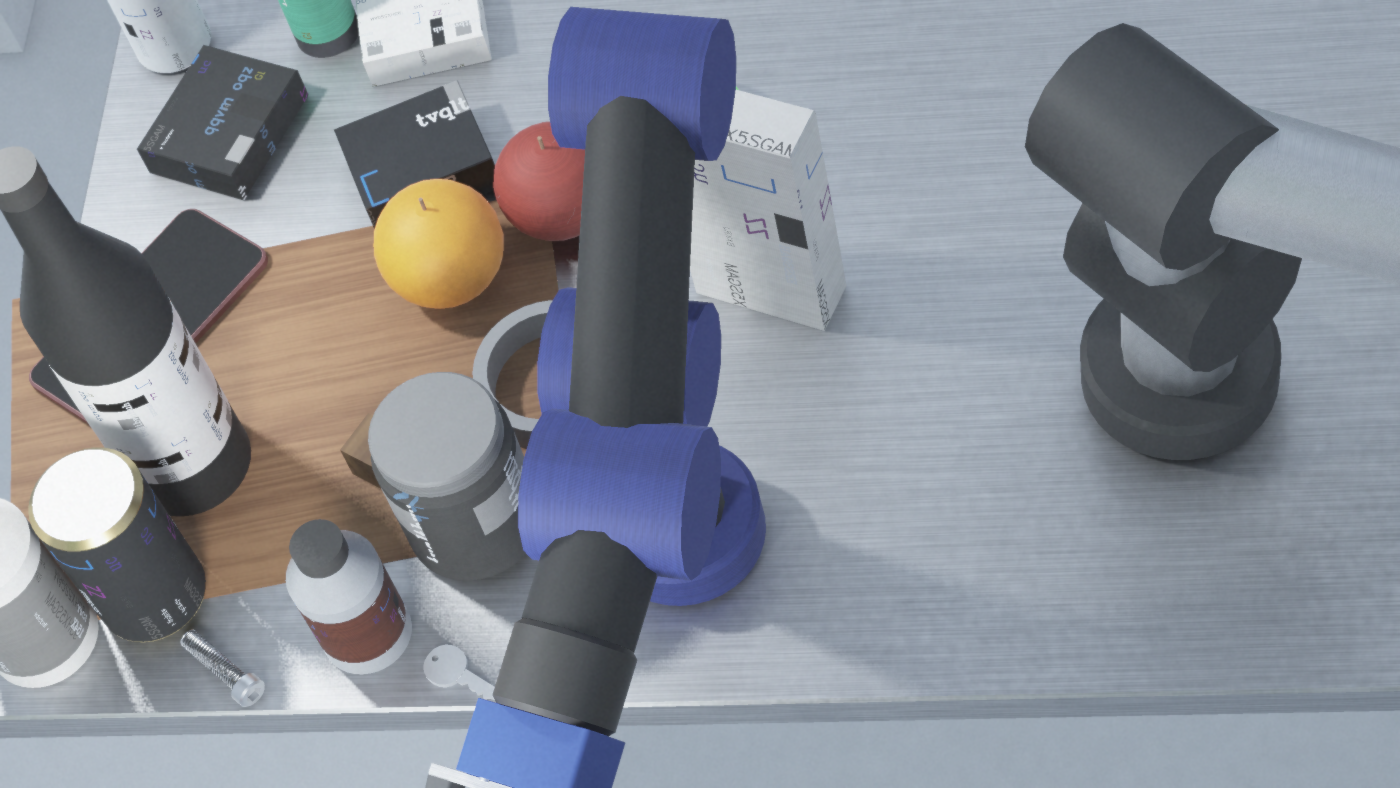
### I need to know: is the jar at column 450, row 474 over 0.6 m from the camera?
A: No
B: Yes
B

### Please report the distance between the lens and the bolt at column 224, row 669.
A: 6.64 m
B: 3.15 m
C: 1.49 m
D: 14.02 m
C

### distance camera the surface at column 527, row 167
A: 1.58 m
B: 3.46 m
C: 2.34 m
D: 5.11 m
A

### What distance is the box at column 416, row 147 from the camera at?
A: 4.64 m
B: 1.65 m
C: 2.77 m
B

### I'd like the distance from the camera to the bottle at column 347, row 597.
A: 1.42 m
B: 3.10 m
C: 0.65 m
A

